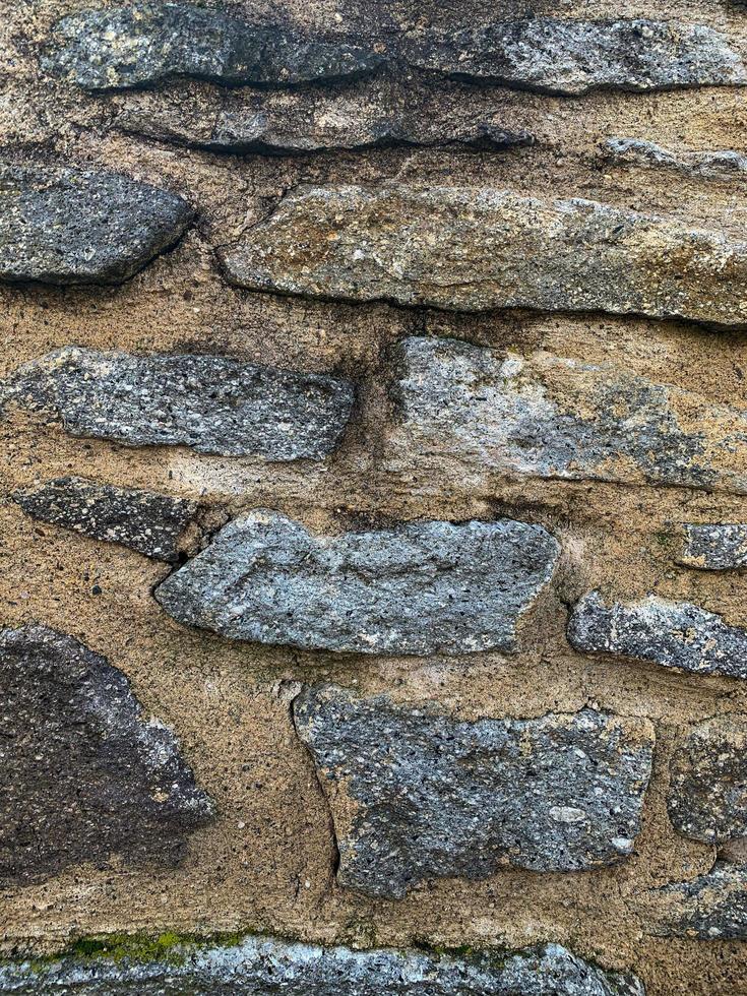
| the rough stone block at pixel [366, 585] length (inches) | 12.2 |
